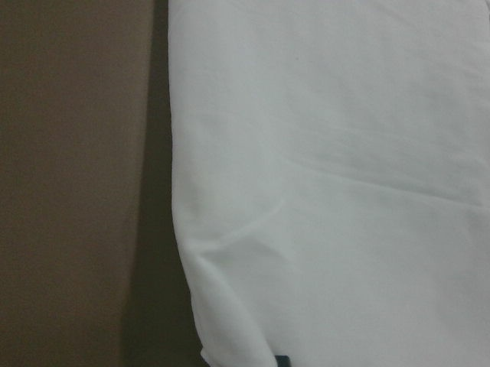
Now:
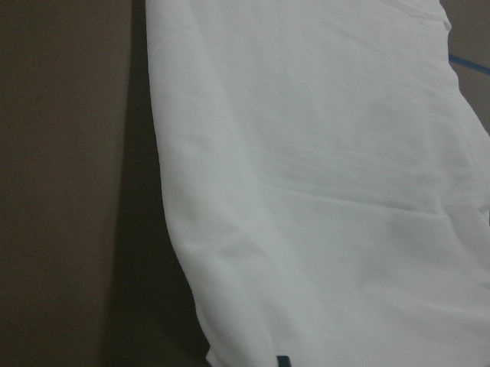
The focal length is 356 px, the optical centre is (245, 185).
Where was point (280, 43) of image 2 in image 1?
[314, 15]
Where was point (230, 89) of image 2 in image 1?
[261, 61]
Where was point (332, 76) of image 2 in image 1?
[369, 52]
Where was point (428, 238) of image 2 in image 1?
[472, 232]
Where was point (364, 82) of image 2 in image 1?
[403, 61]
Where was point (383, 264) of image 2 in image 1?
[425, 258]
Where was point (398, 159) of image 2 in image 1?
[440, 145]
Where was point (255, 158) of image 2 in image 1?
[287, 137]
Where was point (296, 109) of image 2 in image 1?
[331, 87]
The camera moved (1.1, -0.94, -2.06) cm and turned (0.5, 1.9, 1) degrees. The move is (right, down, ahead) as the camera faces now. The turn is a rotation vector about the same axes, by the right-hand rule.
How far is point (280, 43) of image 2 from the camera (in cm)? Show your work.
In image 1: (314, 15)
Lens distortion: small
Corrected for the turn = (314, 15) rotated by (-0.5, -1.9, -1) degrees = (299, 19)
Shift in y = 19 - 43 = -24 px
Pixels from centre = 19 - 185 = -166 px
Depth = (focal length * move down - pixels from centre * move ahead) / shift = (356 * (-0.94) - (-166) * (-2.06)) / (-24) = (-334.64 - 341.96) / (-24) = -676.6 / (-24) = 28.2 cm
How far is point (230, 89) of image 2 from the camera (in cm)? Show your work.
In image 1: (261, 61)
Lens distortion: small
Corrected for the turn = (261, 61) rotated by (-0.5, -1.9, -1) degrees = (247, 64)
Shift in y = 64 - 89 = -25 px
Pixels from centre = 64 - 185 = -121 px
Depth = (focal length * move down - pixels from centre * move ahead) / shift = (356 * (-0.94) - (-121) * (-2.06)) / (-25) = (-334.64 - 249.26) / (-25) = -583.9 / (-25) = 23.4 cm
